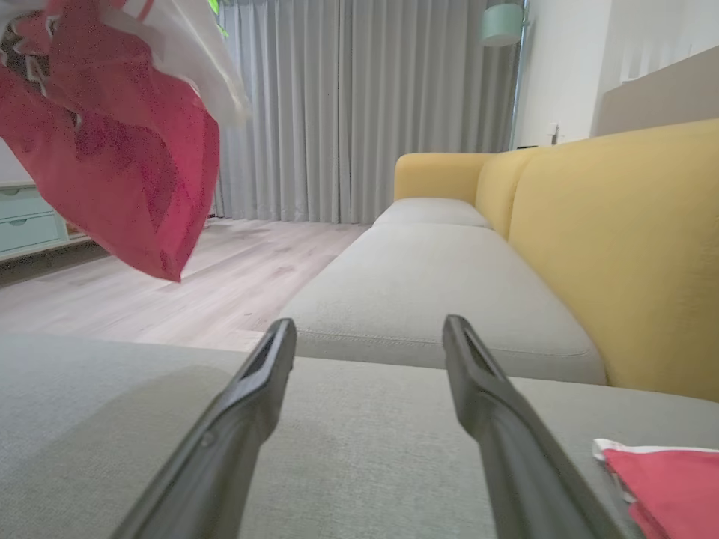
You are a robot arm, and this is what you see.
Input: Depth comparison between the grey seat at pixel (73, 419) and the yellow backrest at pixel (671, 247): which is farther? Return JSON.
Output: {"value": "yellow backrest"}
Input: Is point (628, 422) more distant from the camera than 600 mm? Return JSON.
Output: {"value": false}
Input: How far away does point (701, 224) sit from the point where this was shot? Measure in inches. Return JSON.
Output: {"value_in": 17.2}
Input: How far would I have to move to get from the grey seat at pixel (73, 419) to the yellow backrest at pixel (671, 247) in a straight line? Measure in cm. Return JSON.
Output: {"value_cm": 70.1}
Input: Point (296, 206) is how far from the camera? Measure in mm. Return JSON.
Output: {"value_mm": 3835}
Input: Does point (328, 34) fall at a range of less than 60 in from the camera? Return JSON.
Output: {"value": false}
